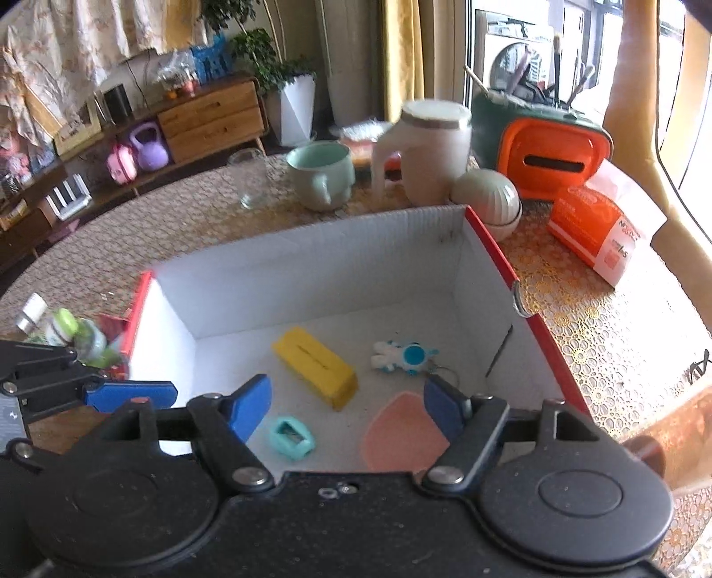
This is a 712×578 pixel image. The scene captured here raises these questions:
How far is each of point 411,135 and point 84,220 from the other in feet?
6.61

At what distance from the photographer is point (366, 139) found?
458 mm

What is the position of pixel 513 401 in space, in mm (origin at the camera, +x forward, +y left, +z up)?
(212, -117, -70)

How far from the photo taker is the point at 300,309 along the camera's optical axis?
305 mm

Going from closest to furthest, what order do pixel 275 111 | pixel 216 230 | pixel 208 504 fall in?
pixel 208 504, pixel 216 230, pixel 275 111

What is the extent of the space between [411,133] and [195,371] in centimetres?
34.3

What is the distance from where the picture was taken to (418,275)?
0.971 feet

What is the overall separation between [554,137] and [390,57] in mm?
1229

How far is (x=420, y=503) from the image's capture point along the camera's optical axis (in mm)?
50

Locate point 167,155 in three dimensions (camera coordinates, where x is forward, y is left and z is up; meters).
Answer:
(1.355, 0.917, 0.745)

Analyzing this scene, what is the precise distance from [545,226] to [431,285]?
0.21 m

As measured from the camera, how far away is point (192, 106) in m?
1.23

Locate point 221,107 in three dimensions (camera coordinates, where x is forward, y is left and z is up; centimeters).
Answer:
(130.0, 61.6, 94.1)

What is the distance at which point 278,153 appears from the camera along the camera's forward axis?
1.61 meters

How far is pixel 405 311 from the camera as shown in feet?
1.03

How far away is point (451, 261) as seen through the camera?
0.29 metres

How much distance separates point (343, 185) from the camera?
40.1 centimetres

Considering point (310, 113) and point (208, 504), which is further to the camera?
point (310, 113)

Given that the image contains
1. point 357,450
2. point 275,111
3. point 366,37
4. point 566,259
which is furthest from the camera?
point 275,111

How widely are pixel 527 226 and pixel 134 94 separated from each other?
77.55 inches

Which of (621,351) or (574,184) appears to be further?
(574,184)

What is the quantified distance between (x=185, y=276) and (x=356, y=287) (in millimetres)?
149

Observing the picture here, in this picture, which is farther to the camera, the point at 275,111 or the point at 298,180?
the point at 275,111
